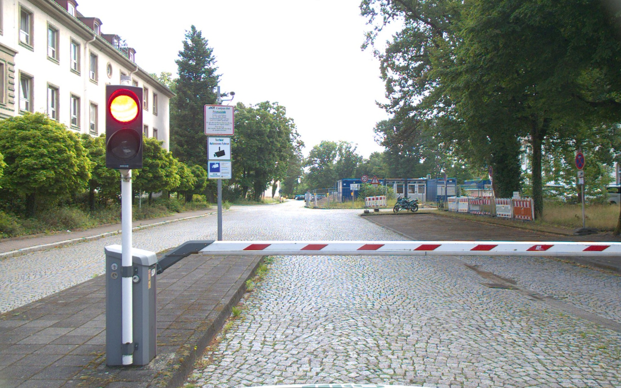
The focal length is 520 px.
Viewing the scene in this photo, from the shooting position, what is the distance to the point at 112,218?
90.1ft

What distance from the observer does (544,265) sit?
40.6ft

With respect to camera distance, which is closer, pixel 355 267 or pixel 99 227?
pixel 355 267

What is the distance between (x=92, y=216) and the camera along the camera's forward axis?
25.7 metres

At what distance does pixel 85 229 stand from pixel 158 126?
31677 millimetres

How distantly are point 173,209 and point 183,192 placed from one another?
7218 mm

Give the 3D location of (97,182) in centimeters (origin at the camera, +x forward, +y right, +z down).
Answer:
(2743, -1145, -40)

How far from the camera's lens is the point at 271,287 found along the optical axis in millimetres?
8723

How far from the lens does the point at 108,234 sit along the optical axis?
21.9m

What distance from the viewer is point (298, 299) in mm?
7855

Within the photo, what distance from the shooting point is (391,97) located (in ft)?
138

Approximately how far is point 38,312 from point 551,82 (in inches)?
572

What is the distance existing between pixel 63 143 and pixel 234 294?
15912mm

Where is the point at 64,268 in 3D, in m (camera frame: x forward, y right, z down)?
(11.26, -5.41, 1.59)

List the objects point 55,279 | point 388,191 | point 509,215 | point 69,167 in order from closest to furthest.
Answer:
point 55,279 → point 69,167 → point 509,215 → point 388,191

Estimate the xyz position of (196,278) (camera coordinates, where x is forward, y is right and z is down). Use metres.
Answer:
(8.52, -1.95, 1.37)

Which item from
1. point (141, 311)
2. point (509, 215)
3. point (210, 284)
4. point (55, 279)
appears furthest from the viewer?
point (509, 215)

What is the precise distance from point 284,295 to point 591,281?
6138mm

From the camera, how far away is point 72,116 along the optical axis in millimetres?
34188

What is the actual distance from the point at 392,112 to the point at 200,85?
832 inches

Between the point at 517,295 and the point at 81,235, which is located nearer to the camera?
the point at 517,295

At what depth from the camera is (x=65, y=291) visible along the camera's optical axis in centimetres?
856

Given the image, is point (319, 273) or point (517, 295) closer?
point (517, 295)
